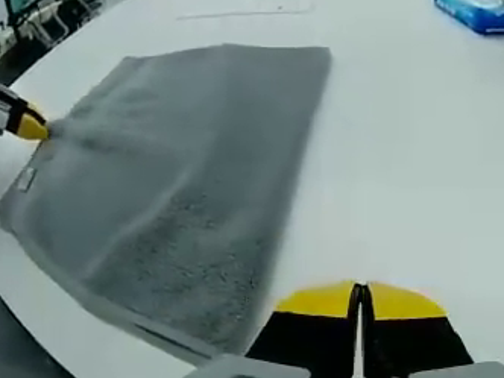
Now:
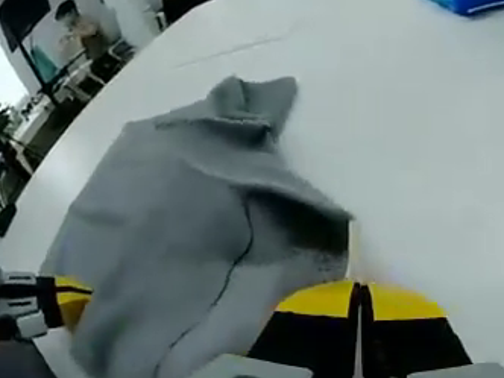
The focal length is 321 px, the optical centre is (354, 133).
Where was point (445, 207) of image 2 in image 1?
[493, 168]
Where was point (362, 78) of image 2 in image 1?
[399, 63]
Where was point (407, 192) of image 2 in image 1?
[462, 154]
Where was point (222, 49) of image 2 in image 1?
[234, 11]
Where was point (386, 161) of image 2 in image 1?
[439, 130]
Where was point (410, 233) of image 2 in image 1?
[471, 183]
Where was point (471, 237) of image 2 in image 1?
out of view
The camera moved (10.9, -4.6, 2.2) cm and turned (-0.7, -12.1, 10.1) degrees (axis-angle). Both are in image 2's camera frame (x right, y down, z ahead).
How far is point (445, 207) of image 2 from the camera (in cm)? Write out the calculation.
In image 1: (493, 168)
Lens distortion: too large to triangulate
Depth by eye ≈ 19.6 cm
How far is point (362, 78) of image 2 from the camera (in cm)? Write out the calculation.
In image 1: (399, 63)
Lens distortion: small
Without the rotation = (399, 63) rotated by (0.7, 12.1, -10.1) degrees = (457, 42)
Parallax in x = 457 - 362 = 95 px
Pixels from centre = 457 - 354 = 103 px
Depth = (focal length · move right - pixels from centre · move ahead) / parallax = (321 · 10.9 - 103 · 2.2) / 95 = (3498.9 - 226.6) / 95 = 3272.3 / 95 = 34.4 cm
